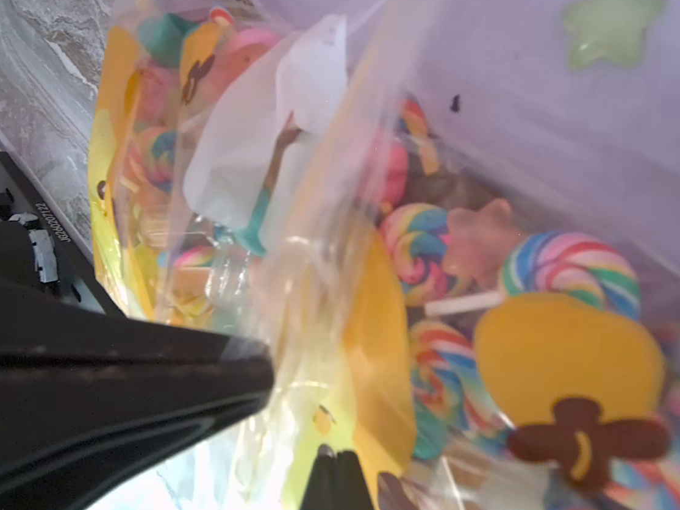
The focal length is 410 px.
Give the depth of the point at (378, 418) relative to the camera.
10.4cm
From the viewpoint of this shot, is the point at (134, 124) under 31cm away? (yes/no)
yes
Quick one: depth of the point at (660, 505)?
9.3cm
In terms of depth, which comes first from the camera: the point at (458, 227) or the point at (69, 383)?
the point at (69, 383)
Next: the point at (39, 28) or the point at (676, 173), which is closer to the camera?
the point at (676, 173)
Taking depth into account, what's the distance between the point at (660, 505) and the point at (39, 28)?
37.5cm
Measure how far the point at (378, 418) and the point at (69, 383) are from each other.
6.9cm
